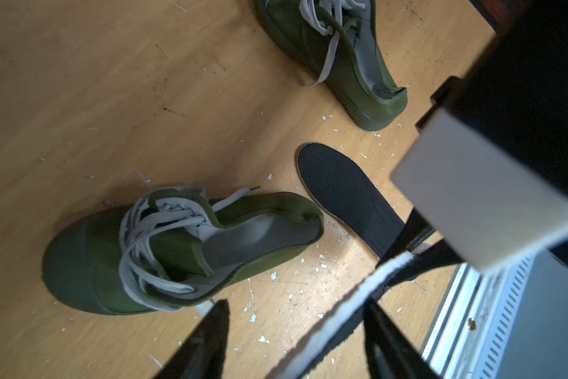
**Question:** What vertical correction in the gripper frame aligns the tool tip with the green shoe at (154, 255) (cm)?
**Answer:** The gripper's vertical error to the green shoe at (154, 255), expressed in its own frame, is 4.9 centimeters down.

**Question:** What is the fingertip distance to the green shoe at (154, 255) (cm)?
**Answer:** The distance from the fingertips to the green shoe at (154, 255) is 14.7 centimeters.

